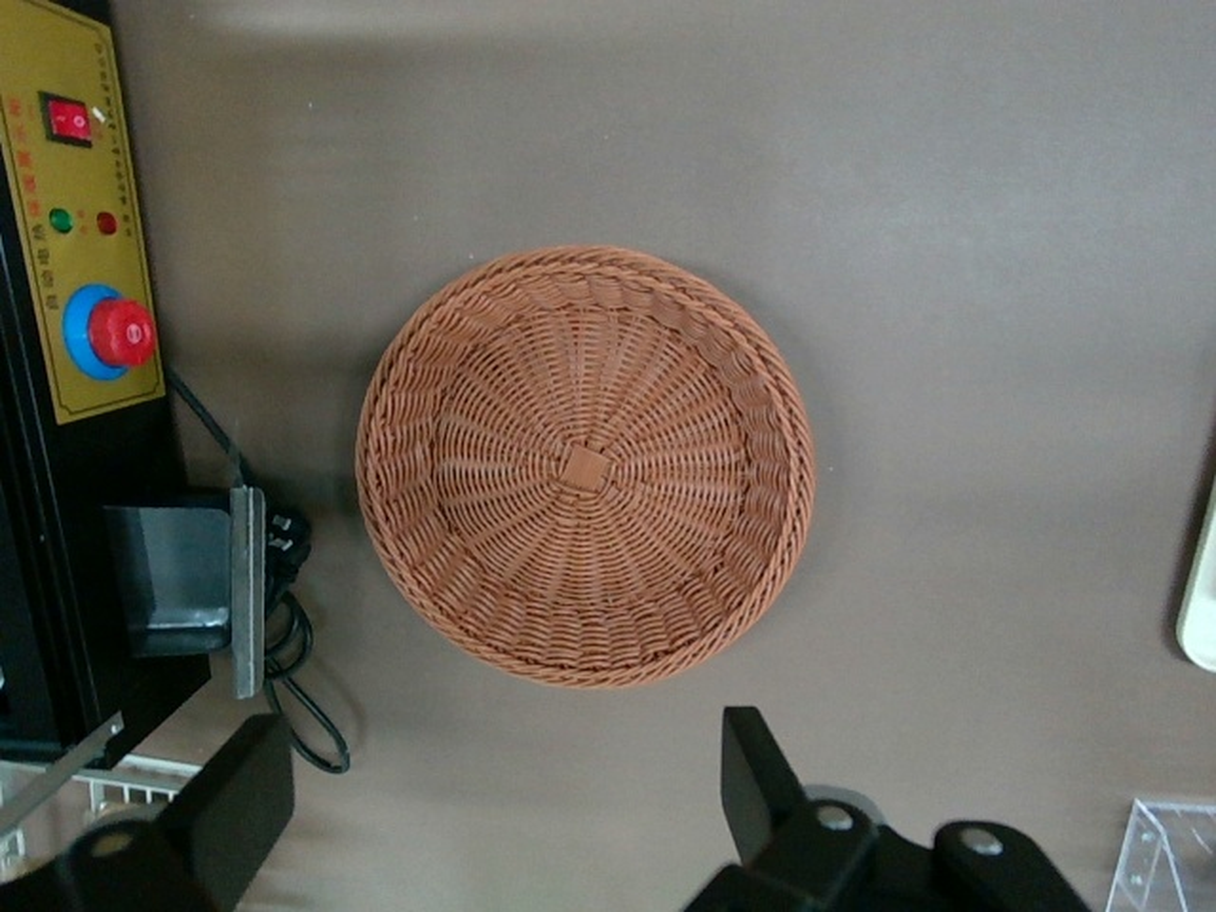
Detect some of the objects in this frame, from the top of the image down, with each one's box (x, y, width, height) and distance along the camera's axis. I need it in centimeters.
black yellow control box: [0, 0, 207, 760]; 44.3 cm
round wicker basket: [357, 247, 458, 441]; 50.4 cm
white plastic object: [0, 754, 200, 130]; 60.6 cm

